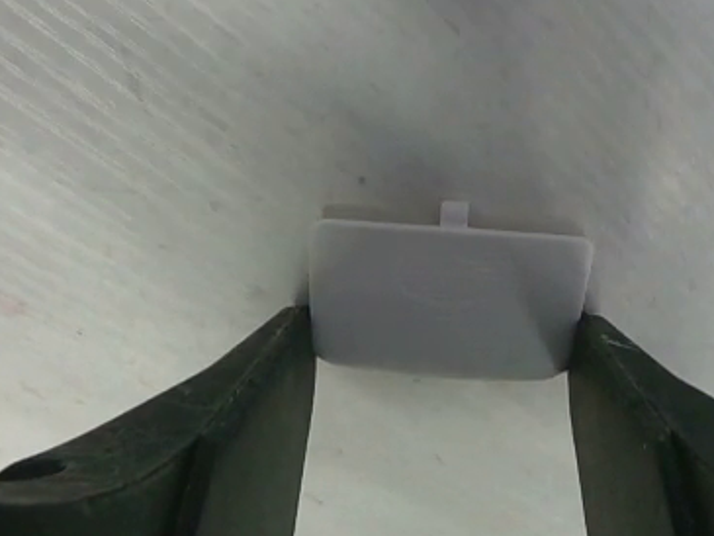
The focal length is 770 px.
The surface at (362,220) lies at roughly 13.6 centimeters from the camera.
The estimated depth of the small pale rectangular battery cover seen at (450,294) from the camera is 13.4 centimeters.
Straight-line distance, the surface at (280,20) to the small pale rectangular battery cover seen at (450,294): 5.3 centimeters.
